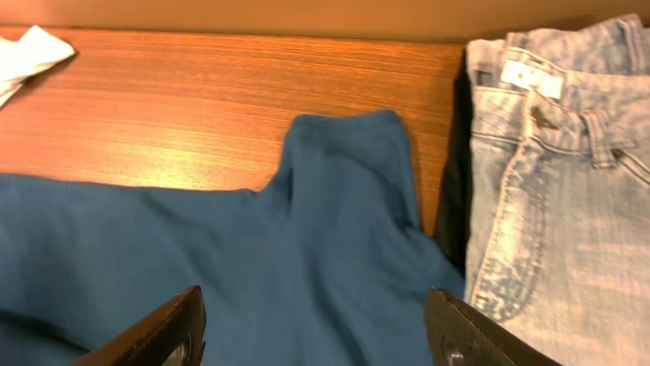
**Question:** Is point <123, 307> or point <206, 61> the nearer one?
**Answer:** point <123, 307>

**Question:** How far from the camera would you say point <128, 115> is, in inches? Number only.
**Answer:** 16.5

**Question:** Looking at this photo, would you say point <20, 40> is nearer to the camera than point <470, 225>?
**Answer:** no

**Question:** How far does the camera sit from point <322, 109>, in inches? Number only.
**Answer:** 14.6

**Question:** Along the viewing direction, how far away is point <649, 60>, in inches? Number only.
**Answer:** 10.3

